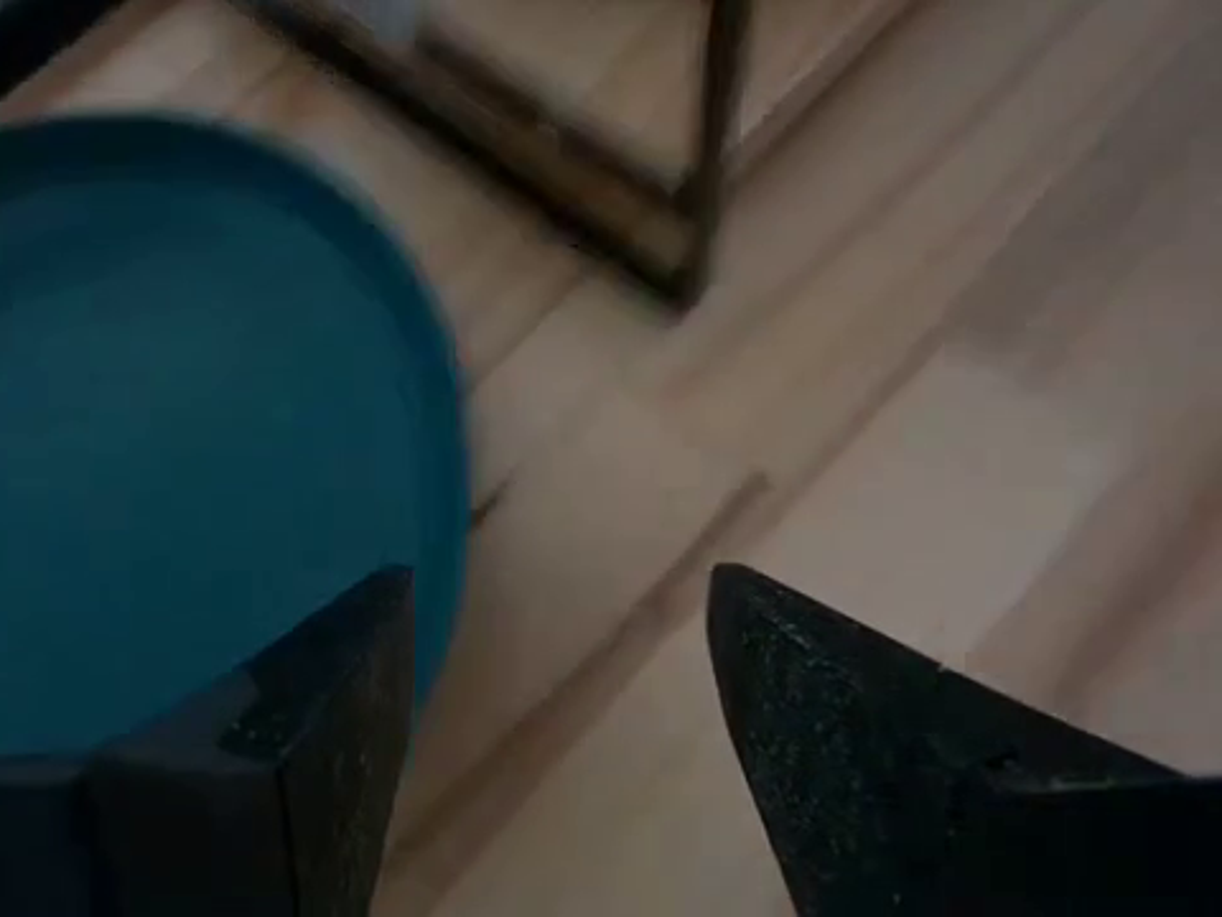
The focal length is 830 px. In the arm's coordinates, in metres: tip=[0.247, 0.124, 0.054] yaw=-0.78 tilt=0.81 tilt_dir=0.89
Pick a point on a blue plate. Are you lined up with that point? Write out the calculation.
Blue plate: pixel (75, 429)
Going straight down, the gripper lands at: (585, 693)
Offset right in the picture ≈ -0.111 m
Offset up in the picture ≈ 0.057 m
Picture right, in the arm's axes = (cos(yaw), sin(yaw)) = (cos(-0.78), sin(-0.78)) = (0.711, -0.703)
Picture up, in the arm's axes = (-sin(yaw), cos(yaw)) = (0.703, 0.711)
Move = offset right × picture right + offset up × picture up = -0.111 × (0.711, -0.703) + 0.057 × (0.703, 0.711) = (-0.039, 0.119) m
New position = tip + move = (0.247, 0.124) + (-0.039, 0.119) = (0.208, 0.243) m
Distance to move = √((-0.039)² + 0.119²) = 0.125 m
Lined up (within 0.02 m)? 0.125 ≥ 0.02, so no
